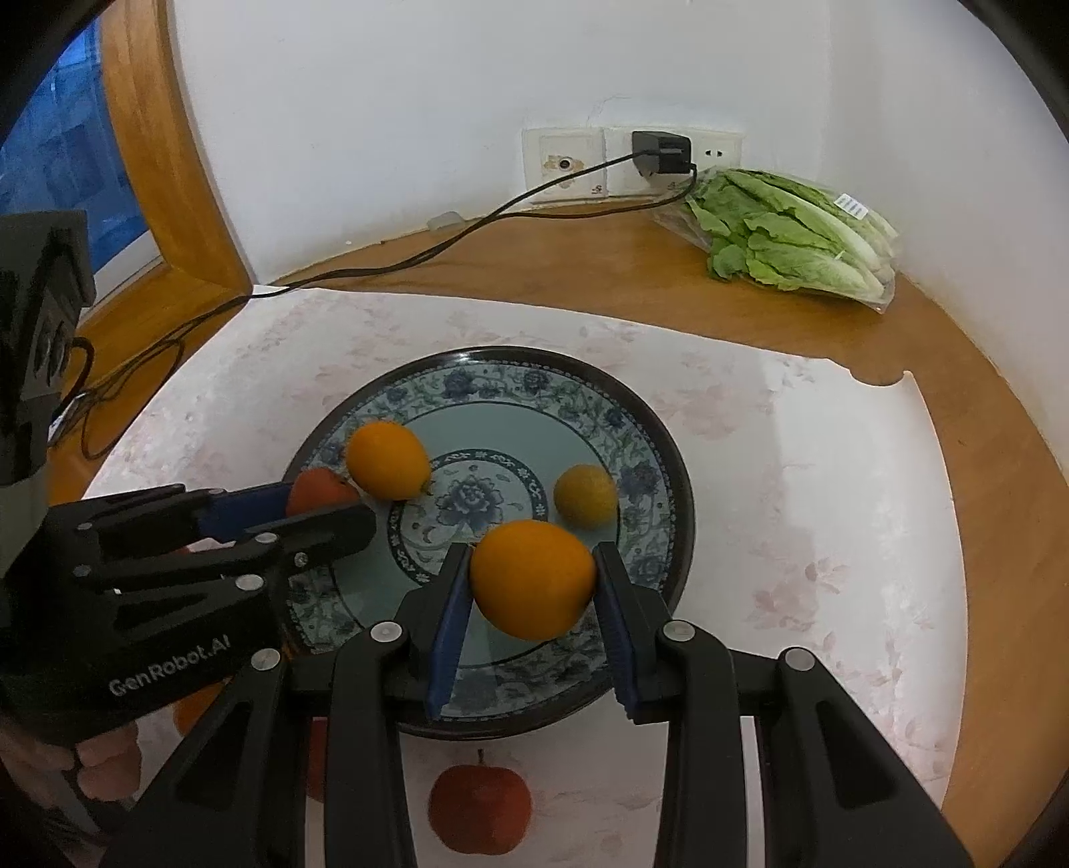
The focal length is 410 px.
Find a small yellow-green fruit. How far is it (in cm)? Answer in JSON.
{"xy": [584, 496], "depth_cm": 14.7}
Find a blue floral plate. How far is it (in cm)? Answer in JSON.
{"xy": [641, 414], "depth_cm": 17.3}
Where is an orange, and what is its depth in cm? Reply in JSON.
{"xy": [530, 577], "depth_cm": 10.1}
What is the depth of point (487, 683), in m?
0.120
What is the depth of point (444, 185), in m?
0.362
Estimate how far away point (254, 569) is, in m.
0.088
